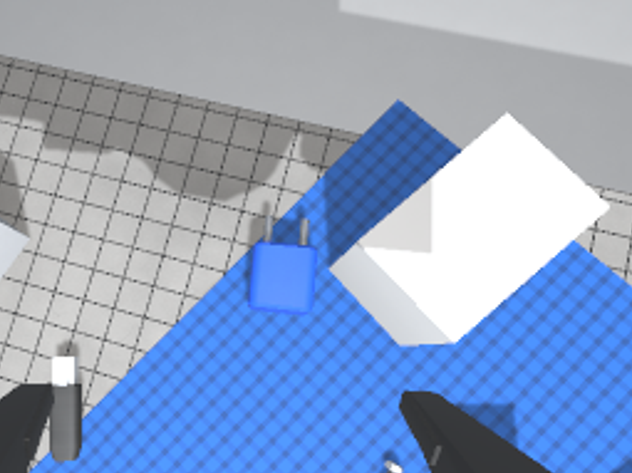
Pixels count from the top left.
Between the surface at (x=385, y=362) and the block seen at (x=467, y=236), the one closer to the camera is the block seen at (x=467, y=236).
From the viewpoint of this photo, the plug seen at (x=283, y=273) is 0.240 m away.
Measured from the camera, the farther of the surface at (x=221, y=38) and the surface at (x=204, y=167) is the surface at (x=221, y=38).
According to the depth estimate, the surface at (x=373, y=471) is 0.248 m from the camera.
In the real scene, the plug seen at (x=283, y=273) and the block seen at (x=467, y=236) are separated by 0.082 m, point to point.
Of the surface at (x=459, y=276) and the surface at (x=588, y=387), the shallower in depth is the surface at (x=459, y=276).
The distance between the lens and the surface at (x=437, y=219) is 0.215 m.
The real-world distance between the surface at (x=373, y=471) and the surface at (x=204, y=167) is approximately 0.189 m.
